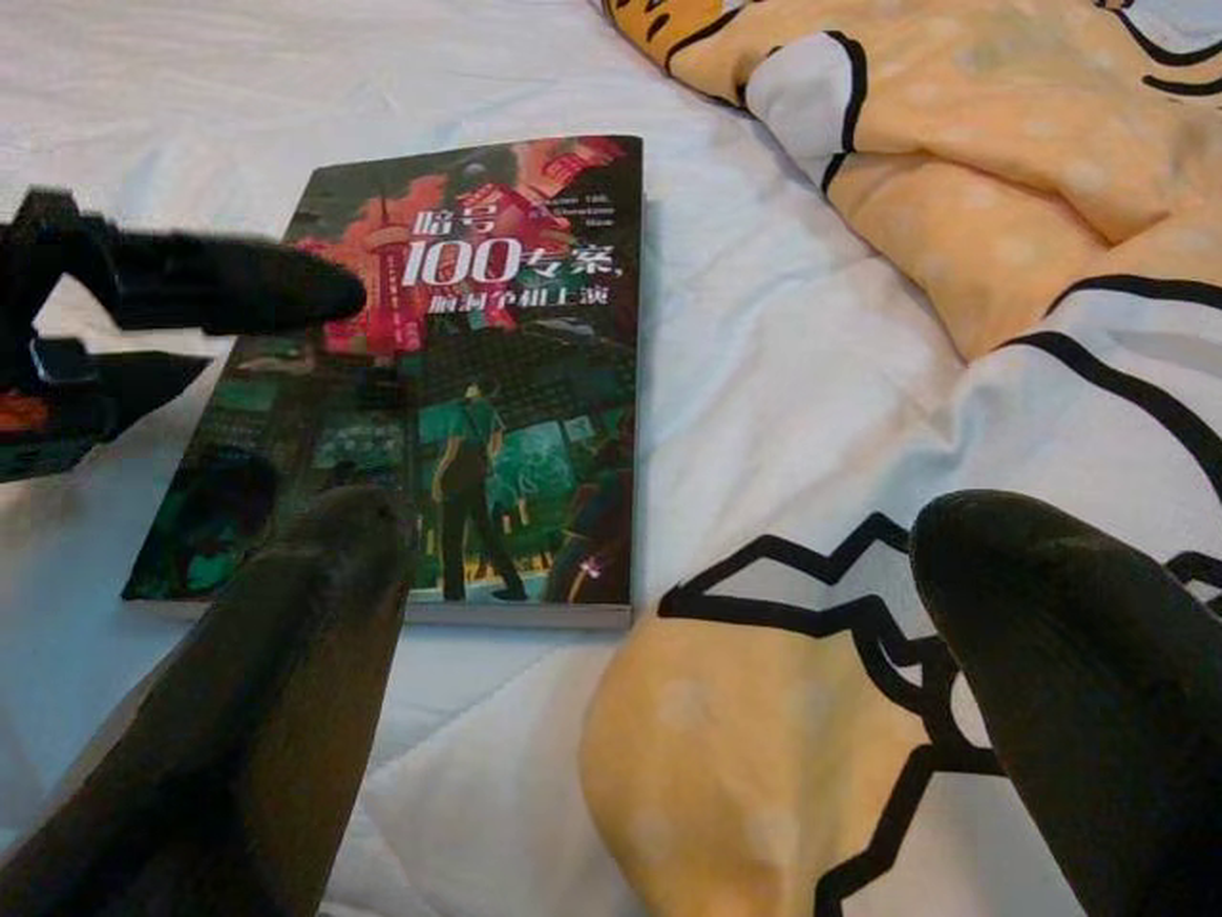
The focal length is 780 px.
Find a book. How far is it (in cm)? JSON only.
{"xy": [430, 363], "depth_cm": 24.7}
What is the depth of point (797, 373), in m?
0.25
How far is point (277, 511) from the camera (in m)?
0.22
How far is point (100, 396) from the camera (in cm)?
21.7
